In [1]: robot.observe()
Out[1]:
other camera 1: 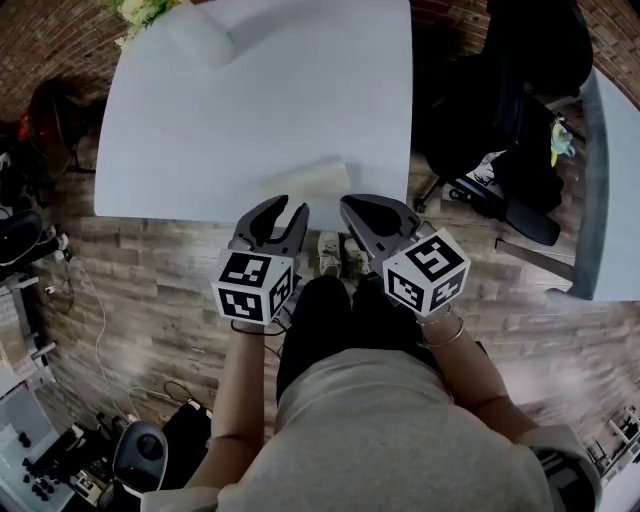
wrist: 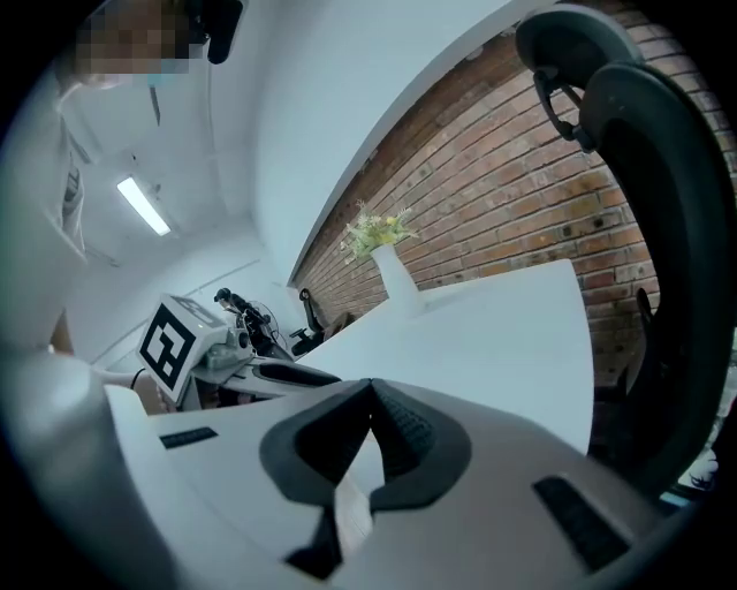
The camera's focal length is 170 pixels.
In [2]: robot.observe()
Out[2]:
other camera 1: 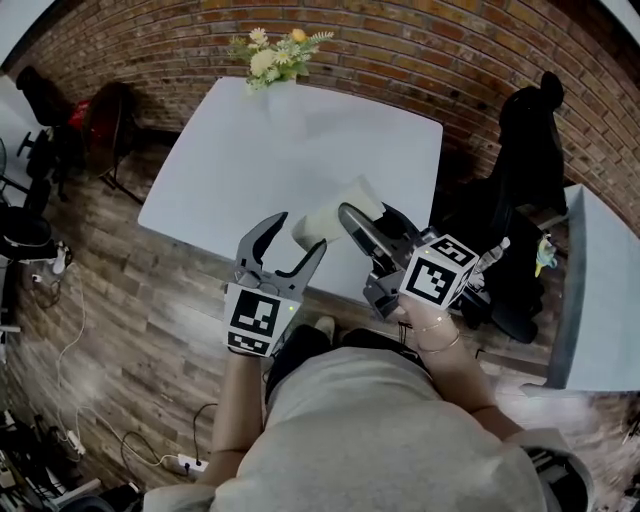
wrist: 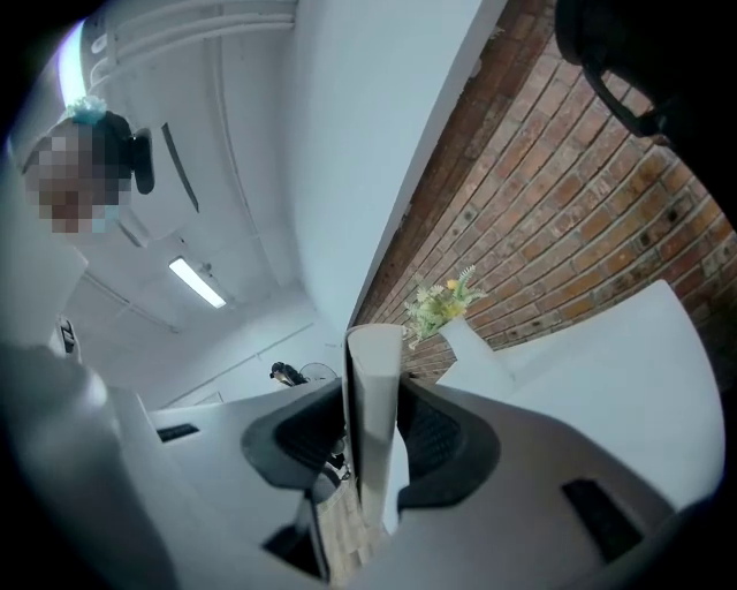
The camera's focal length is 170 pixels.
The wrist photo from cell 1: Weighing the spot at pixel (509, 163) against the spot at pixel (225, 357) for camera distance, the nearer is the spot at pixel (225, 357).
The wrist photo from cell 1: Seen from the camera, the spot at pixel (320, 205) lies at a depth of 1.024 meters.
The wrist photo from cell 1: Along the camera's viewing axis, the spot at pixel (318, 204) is 1.036 meters out.
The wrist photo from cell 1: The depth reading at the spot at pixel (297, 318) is 3.094 meters.
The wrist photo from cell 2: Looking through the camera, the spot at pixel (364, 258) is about 1.021 meters away.
